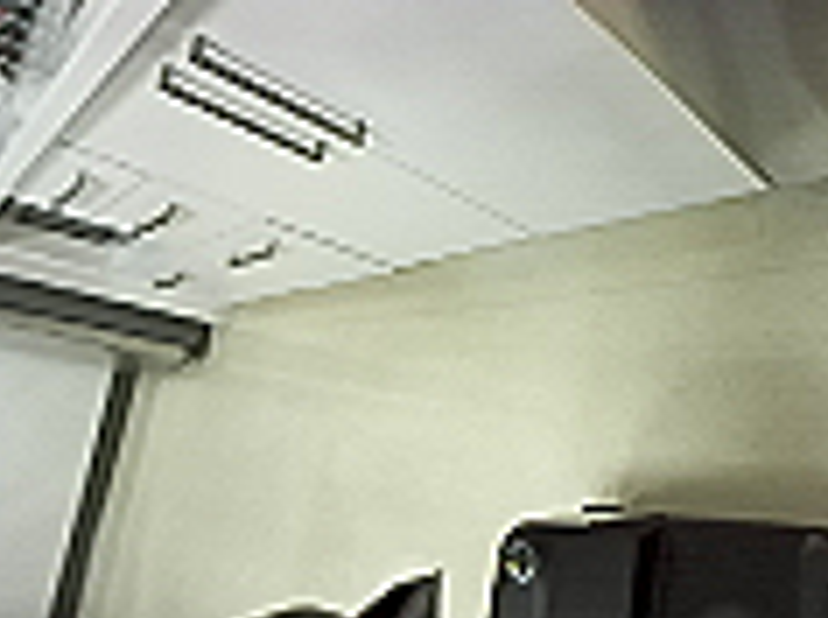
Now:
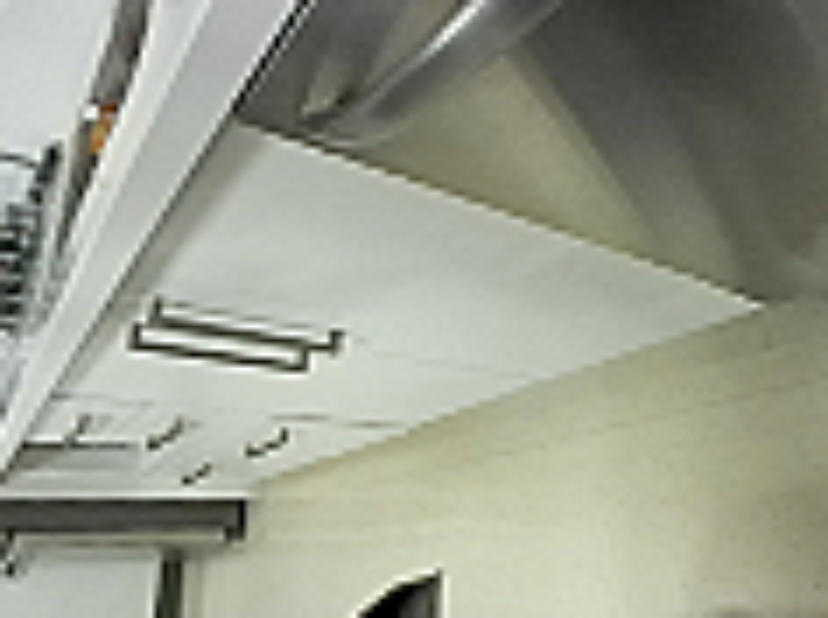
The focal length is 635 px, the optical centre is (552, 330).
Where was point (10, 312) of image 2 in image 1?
[11, 58]
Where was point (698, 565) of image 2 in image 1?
[648, 420]
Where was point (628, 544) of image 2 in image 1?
[586, 396]
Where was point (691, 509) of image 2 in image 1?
[652, 371]
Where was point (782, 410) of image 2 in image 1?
[757, 292]
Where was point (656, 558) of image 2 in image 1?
[610, 411]
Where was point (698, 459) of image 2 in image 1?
[669, 328]
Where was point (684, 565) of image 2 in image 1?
[635, 419]
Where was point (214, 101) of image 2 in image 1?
out of view
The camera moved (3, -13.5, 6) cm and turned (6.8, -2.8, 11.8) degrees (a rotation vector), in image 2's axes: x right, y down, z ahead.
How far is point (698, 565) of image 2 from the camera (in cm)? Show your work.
Same point in image 1: (648, 420)
Lens distortion: small
Without the rotation = (648, 420) rotated by (-6.8, 2.8, -11.8) degrees = (707, 474)
Parallax in y = 474 - 565 = -91 px
Pixels from centre = 474 - 330 = 144 px
Depth = (focal length * move down - pixels from centre * move ahead) / parallax = (635 * (-13.5) - 144 * 6) / (-91) = (-8572.5 - 864) / (-91) = -9436.5 / (-91) = 103.7 cm
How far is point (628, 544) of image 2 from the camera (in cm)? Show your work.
Same point in image 1: (586, 396)
Lens distortion: small
Without the rotation = (586, 396) rotated by (-6.8, 2.8, -11.8) degrees = (639, 462)
Parallax in y = 462 - 544 = -82 px
Pixels from centre = 462 - 330 = 132 px
Depth = (focal length * move down - pixels from centre * move ahead) / parallax = (635 * (-13.5) - 132 * 6) / (-82) = (-8572.5 - 792) / (-82) = -9364.5 / (-82) = 114.2 cm
